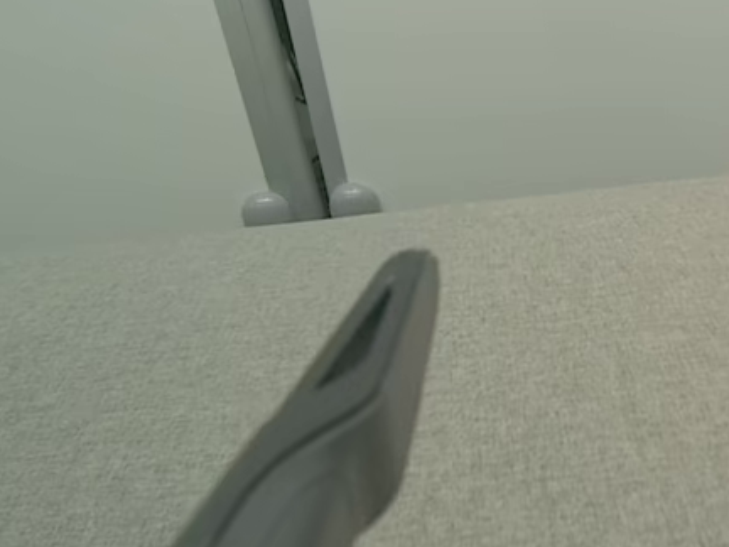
Estimate how far from the lens pixel (x=27, y=93) is. Answer in cm. No need to be exact.
69 cm.
What's the z-distance of pixel (x=248, y=353) from the camera in cm? No need to be exact.
31 cm.
Is pixel (x=481, y=252) more distant from the camera than 63 cm? Answer yes or no.
No.
